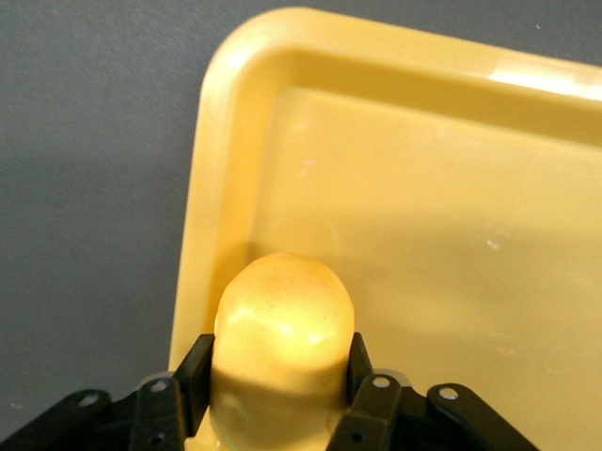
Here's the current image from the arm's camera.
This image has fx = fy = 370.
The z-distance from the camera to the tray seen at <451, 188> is 6.7 in.
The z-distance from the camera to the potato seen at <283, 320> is 5.0 in.
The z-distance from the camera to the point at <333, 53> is 5.4 in.
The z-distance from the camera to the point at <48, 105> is 6.8 in.
